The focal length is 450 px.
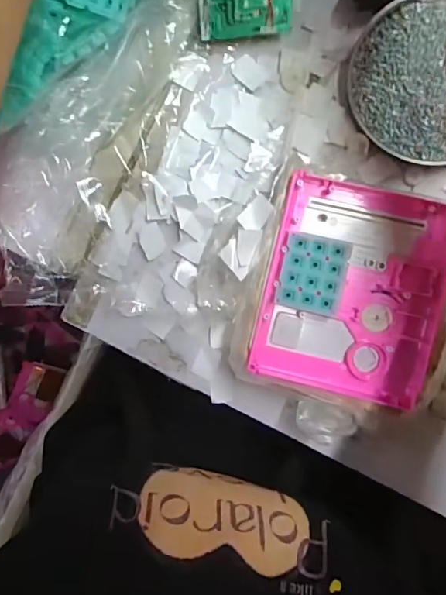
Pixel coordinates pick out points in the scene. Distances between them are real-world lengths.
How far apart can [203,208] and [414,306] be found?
18.9 cm

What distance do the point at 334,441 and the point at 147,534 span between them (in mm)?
217

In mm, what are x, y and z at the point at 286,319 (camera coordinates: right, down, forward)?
(51, 17, 378)

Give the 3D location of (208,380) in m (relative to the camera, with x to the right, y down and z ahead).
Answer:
(-0.014, 0.074, 0.415)

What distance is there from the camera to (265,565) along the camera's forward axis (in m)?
0.26

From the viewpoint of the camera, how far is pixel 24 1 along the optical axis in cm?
22.5

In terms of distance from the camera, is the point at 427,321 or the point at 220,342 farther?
the point at 220,342

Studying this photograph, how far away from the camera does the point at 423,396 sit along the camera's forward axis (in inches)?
14.95

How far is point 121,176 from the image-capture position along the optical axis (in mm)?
388

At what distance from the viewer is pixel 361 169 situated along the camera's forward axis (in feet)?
1.29

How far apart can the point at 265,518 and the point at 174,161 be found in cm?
28.4

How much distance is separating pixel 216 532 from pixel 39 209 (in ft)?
0.92

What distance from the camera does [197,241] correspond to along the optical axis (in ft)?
1.29

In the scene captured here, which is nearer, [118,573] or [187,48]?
[118,573]

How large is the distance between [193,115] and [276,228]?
12.8 cm

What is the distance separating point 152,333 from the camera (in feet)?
1.34

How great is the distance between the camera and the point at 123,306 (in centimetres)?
38.4

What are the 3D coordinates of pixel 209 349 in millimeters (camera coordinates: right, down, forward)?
(-13, 46, 411)

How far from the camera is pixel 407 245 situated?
14.58 inches

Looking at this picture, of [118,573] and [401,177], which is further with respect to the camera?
[401,177]

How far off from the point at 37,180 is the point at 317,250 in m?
0.24
